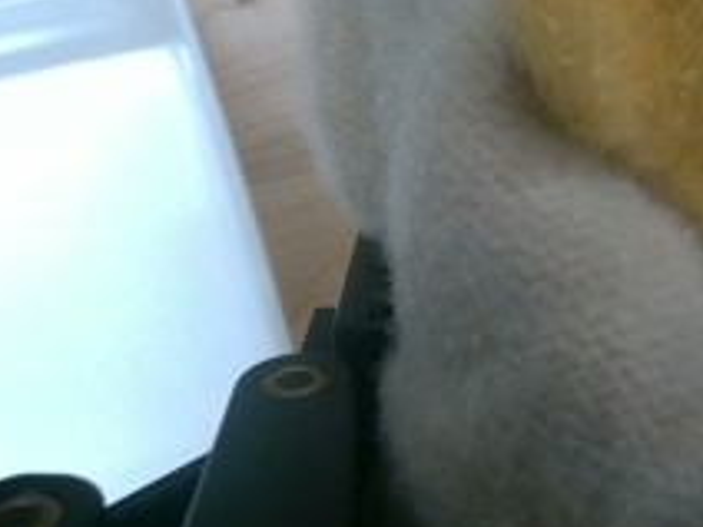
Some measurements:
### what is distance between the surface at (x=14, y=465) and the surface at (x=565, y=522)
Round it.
23 cm

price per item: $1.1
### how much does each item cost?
each item costs $1.1.

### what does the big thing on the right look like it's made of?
soft, fuzzy knit fabric

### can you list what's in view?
there's a whitish plastic-looking container, some fuzzy grey and mustard-yellow fabric, a wood-grain surface and black gripper parts.

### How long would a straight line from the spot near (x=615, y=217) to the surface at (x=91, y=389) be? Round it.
22 cm

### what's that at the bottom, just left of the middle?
it's a black part of the gripper with a brassy ring on it.

